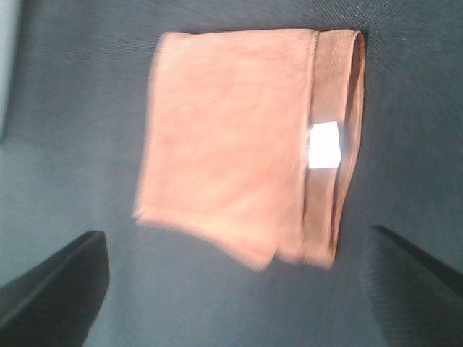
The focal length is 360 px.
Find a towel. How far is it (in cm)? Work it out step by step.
Position in the image: (239, 97)
Edge pixels: (237, 259), (263, 30)
Size in the image = sqrt((263 - 237)**2 + (259 - 30)**2) = 230 px
Actual size ~ 18.1 cm
Depth = focal length * actual size / size in the image = 360 * 18.1 / 230 = 28.3 cm
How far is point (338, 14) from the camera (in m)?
0.254
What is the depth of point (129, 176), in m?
0.348
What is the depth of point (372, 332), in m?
0.253
